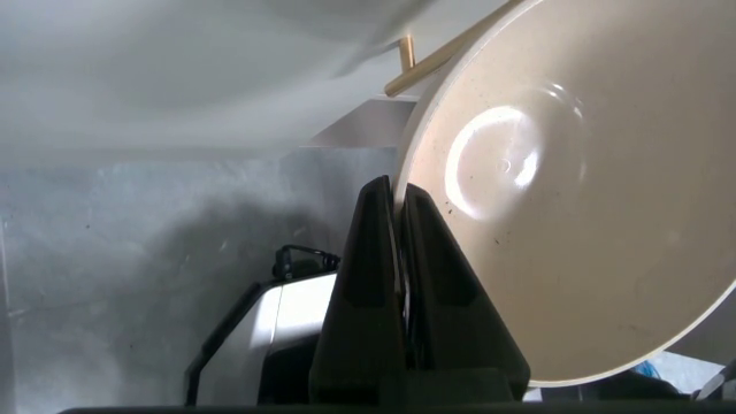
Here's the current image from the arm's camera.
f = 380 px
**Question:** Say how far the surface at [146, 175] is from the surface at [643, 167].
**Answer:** Approx. 71.9 centimetres.

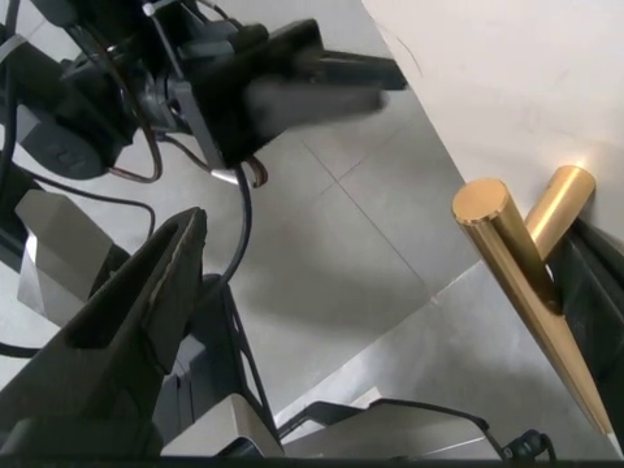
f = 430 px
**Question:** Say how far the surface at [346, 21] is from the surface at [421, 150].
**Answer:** Approx. 22.0 centimetres.

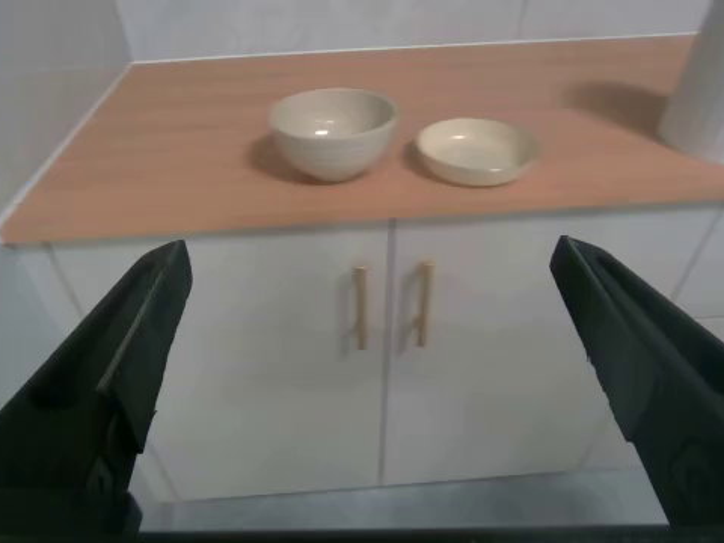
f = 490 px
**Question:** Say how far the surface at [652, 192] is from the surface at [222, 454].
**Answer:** Approx. 74.5 centimetres.

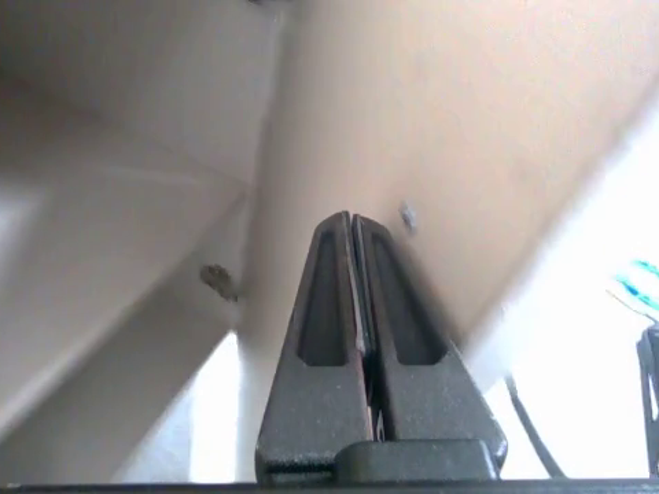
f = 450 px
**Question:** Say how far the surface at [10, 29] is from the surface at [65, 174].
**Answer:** Approx. 19.6 centimetres.

